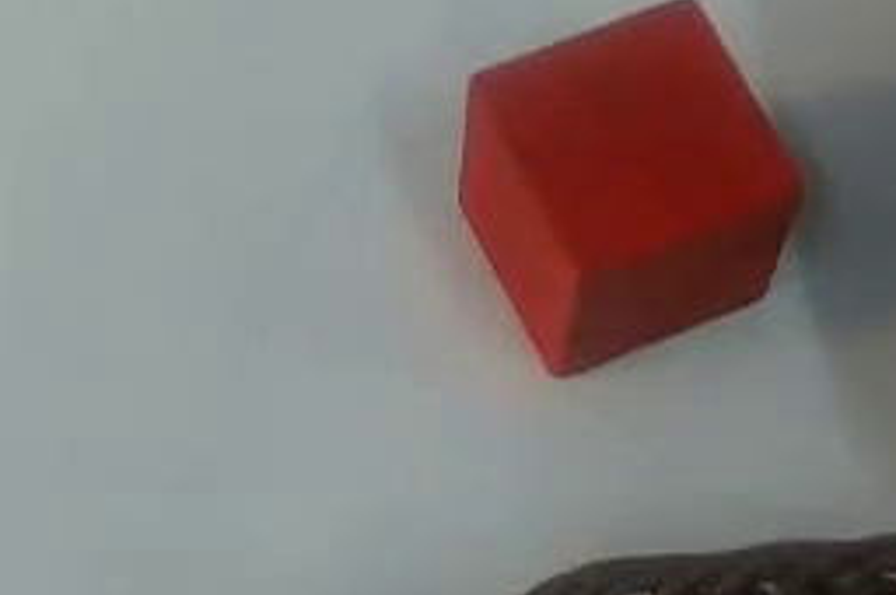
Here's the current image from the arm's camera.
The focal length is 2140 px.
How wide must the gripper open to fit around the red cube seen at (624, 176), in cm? 7 centimeters
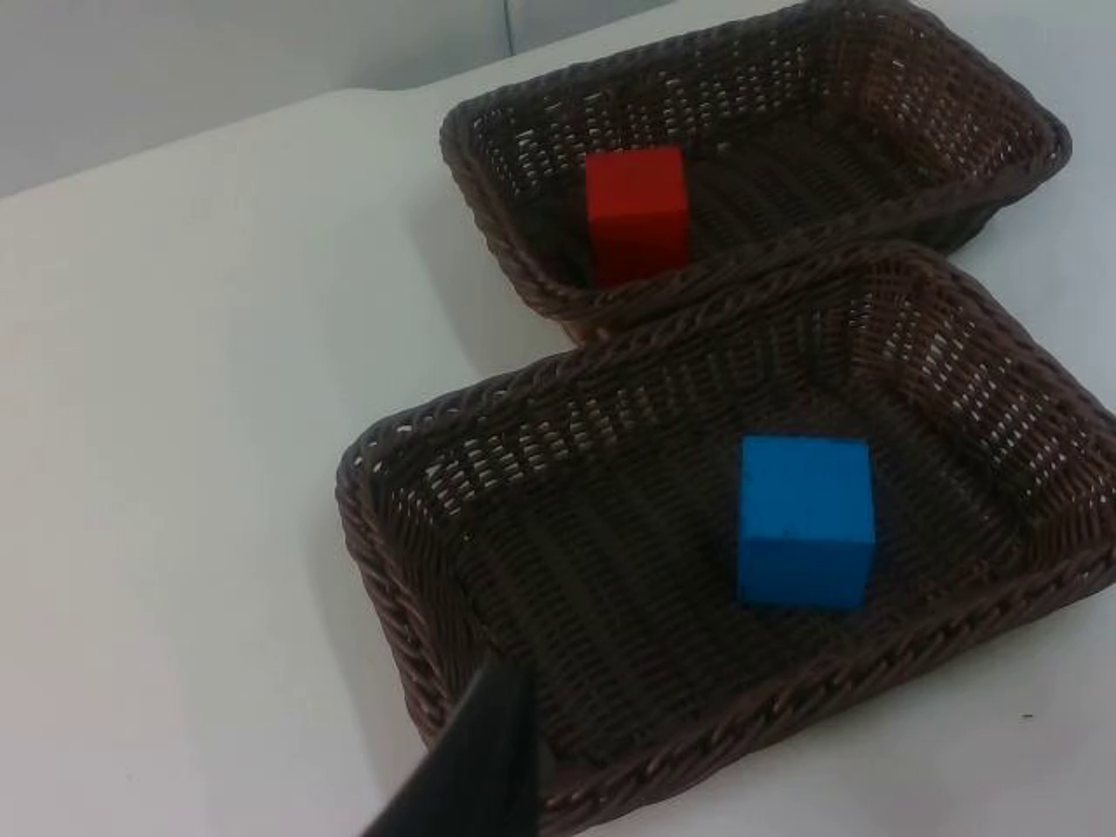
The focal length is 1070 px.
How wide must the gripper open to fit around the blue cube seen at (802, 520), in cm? 5 centimeters
